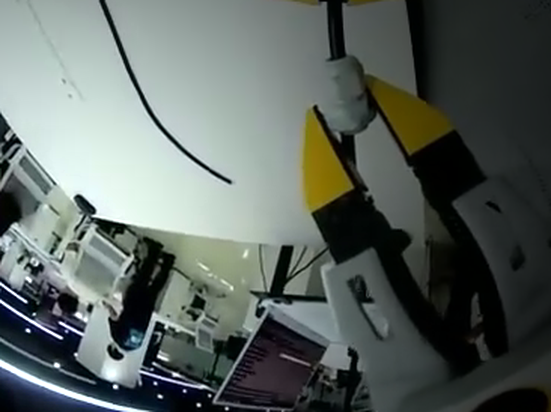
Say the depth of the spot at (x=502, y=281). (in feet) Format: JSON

{"estimate_ft": 0.3}

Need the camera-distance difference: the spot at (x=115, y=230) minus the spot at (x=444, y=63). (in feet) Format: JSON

{"estimate_ft": 9.4}

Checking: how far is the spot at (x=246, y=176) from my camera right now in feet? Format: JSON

{"estimate_ft": 1.8}

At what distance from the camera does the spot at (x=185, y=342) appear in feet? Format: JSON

{"estimate_ft": 18.7}

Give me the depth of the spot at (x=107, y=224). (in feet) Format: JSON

{"estimate_ft": 9.9}

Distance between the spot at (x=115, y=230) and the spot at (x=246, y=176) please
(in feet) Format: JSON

{"estimate_ft": 10.2}

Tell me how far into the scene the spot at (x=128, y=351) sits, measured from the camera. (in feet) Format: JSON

{"estimate_ft": 10.4}

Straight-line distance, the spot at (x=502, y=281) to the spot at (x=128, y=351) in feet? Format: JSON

{"estimate_ft": 13.0}

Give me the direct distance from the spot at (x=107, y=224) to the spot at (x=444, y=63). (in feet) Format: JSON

{"estimate_ft": 11.2}

